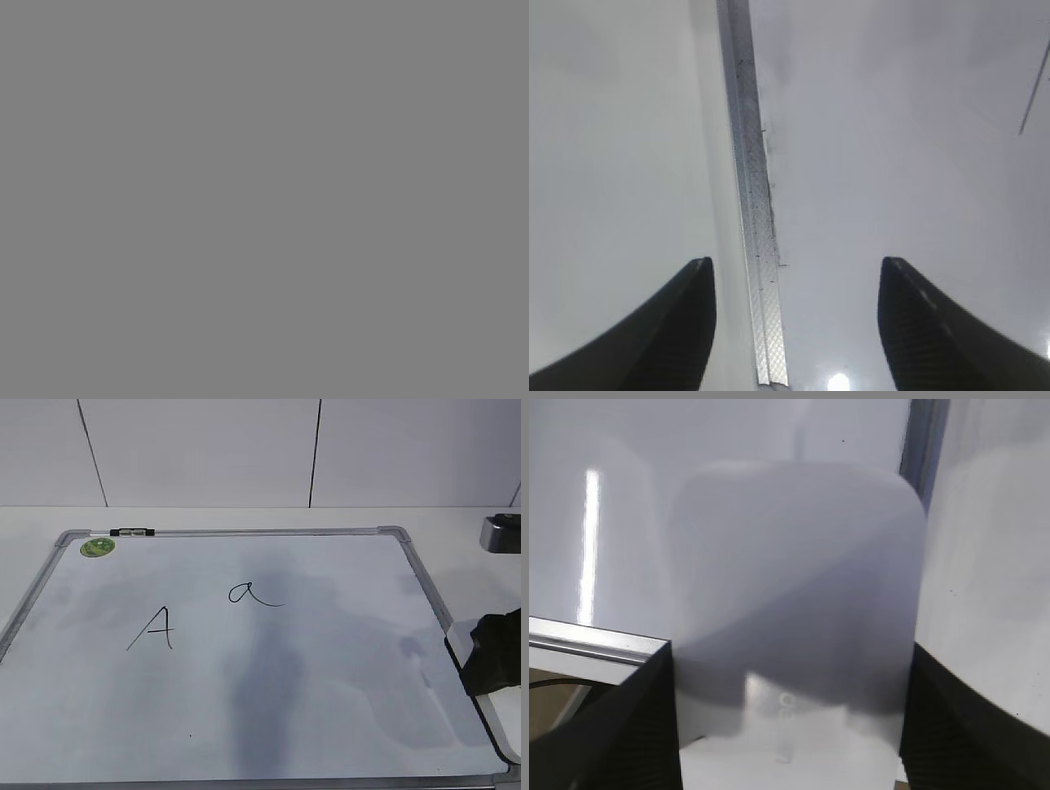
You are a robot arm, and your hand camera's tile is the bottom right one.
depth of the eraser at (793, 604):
10 centimeters
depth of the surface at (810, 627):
10 centimeters
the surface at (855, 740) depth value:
10 centimeters
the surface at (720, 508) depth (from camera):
10 centimeters
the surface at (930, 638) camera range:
23 centimeters
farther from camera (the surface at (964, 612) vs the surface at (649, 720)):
the surface at (964, 612)
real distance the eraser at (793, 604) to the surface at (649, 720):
4 centimeters
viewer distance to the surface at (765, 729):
10 centimeters
